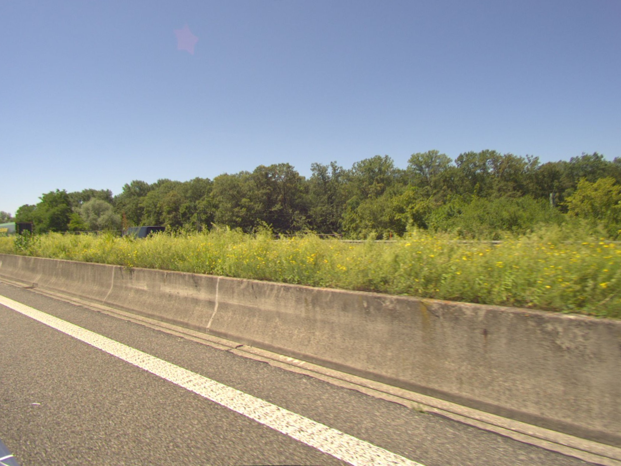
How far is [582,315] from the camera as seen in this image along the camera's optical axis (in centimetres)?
313

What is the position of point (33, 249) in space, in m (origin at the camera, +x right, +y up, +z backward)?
(-9.76, -0.56, -12.96)

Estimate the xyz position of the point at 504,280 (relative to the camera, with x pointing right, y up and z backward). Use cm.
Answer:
(182, -43, -381)

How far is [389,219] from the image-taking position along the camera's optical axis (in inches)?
1245

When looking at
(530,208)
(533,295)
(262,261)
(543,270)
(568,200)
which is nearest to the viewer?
(533,295)

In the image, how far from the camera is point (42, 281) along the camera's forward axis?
1079 centimetres

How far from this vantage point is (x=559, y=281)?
365cm

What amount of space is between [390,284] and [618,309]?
1979 millimetres

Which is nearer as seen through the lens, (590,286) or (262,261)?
(590,286)

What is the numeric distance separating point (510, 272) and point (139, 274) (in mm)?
6357

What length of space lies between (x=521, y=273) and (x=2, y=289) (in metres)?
13.0

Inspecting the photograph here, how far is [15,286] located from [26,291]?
4.85 feet

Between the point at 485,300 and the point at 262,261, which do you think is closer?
the point at 485,300

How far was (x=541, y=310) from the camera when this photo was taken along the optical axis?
3.44 m

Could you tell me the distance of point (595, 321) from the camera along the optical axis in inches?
122

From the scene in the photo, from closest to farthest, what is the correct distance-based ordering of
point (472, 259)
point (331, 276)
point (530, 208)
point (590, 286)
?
point (590, 286) < point (472, 259) < point (331, 276) < point (530, 208)

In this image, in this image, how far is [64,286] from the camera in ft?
31.7

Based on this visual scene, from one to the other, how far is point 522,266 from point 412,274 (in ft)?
3.44

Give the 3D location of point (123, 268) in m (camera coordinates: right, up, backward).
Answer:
(-3.93, -0.73, -7.85)

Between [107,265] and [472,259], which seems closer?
[472,259]

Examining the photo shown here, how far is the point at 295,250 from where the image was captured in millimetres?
5838

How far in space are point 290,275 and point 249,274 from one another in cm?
105

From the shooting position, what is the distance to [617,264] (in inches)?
134
